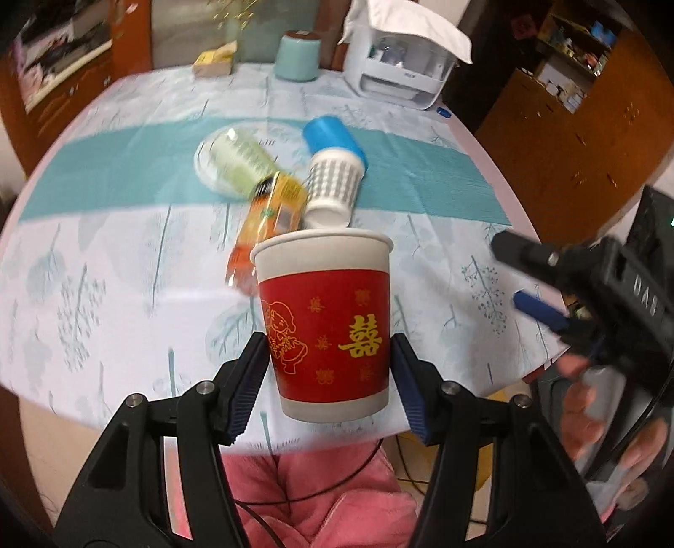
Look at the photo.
Looking at this photo, is the blue cup @ x=332, y=135 or the white organizer @ x=400, y=68 farther from where the picture was taken? Return JSON.

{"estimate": "white organizer"}

Looking at this photo, is the teal canister @ x=297, y=57 or the surface at x=236, y=279 farther from where the picture was taken? Return JSON.

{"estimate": "teal canister @ x=297, y=57"}

Looking at this photo, is the orange packet @ x=274, y=215 or the yellow box @ x=215, y=60 farther from where the picture was taken? Return JSON.

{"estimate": "yellow box"}

Looking at this photo, is the surface at x=437, y=189 or the surface at x=267, y=404 farther from where the picture was taken? Return JSON.

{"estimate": "surface at x=437, y=189"}

Looking at this photo, is the surface at x=434, y=337 or the surface at x=373, y=282 farther from where the picture was taken? Return JSON.

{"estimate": "surface at x=434, y=337"}

Looking at this photo, is the surface at x=396, y=81 or the surface at x=330, y=221 farther from where the picture was taken? Return JSON.

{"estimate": "surface at x=396, y=81"}

how far away is the white organizer @ x=400, y=68 from the blue cup @ x=332, y=135
[centimeters] Return JSON.

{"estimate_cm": 38.8}

